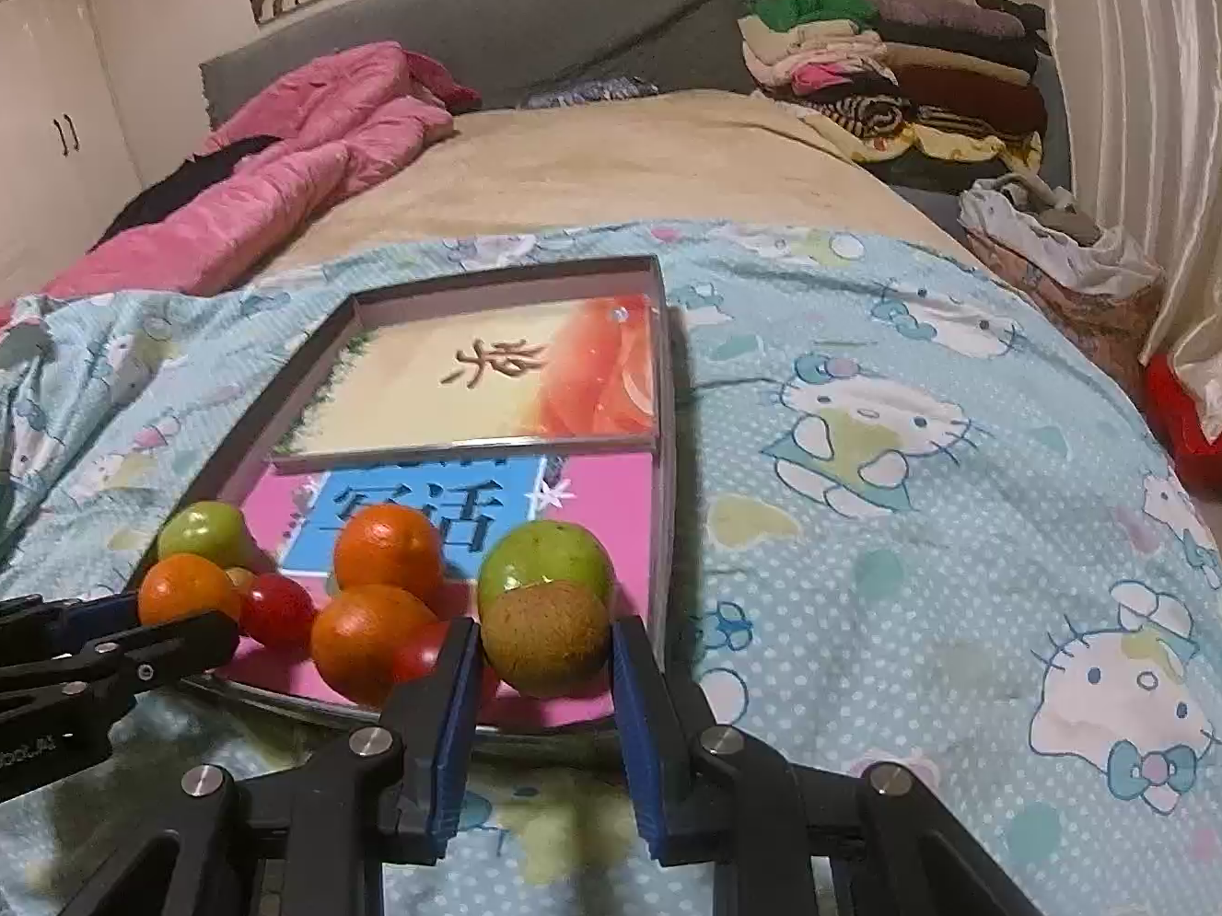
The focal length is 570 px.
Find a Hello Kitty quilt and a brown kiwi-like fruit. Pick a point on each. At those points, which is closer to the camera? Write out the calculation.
Hello Kitty quilt: at (947, 559), depth ≈ 17.3 cm
Brown kiwi-like fruit: at (542, 630), depth ≈ 11.0 cm
Comparison: 11.0 < 17.3
Closer to the camera: brown kiwi-like fruit
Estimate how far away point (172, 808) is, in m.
0.055
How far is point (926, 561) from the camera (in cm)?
17.3
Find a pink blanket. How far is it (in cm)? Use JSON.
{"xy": [353, 114], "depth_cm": 121.8}
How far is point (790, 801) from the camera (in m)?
0.063
